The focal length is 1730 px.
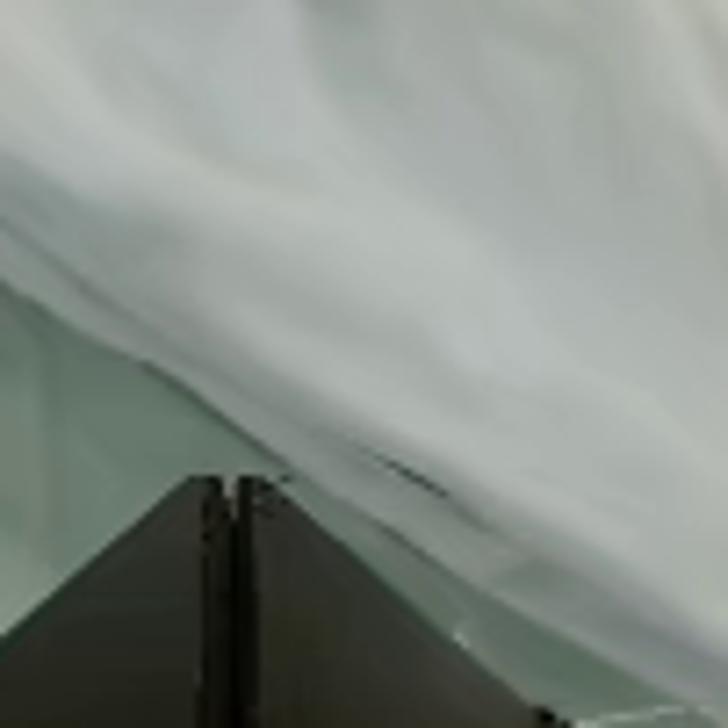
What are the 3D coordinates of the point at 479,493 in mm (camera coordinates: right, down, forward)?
(28, 32, 434)

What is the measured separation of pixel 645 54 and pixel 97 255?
175mm

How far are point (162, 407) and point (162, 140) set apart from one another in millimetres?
62

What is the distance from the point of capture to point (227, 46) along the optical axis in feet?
1.352

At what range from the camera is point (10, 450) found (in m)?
0.374

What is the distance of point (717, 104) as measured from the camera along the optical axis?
19.29 inches

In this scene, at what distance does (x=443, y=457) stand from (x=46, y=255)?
112 millimetres

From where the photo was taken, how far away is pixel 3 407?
37.4 centimetres

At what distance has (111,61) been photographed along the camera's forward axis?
1.301 feet

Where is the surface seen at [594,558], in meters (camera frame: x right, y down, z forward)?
(0.059, 0.050, 0.450)

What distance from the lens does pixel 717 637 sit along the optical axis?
46.7 cm

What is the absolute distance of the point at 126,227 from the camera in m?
0.394

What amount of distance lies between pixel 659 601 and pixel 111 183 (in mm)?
181

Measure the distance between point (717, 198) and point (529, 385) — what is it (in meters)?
0.086

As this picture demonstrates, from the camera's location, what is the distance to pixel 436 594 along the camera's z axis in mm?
424

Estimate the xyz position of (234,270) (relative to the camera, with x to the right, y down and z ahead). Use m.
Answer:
(-0.031, -0.022, 0.407)

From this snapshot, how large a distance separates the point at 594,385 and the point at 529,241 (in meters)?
0.041

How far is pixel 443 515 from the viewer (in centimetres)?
42.8
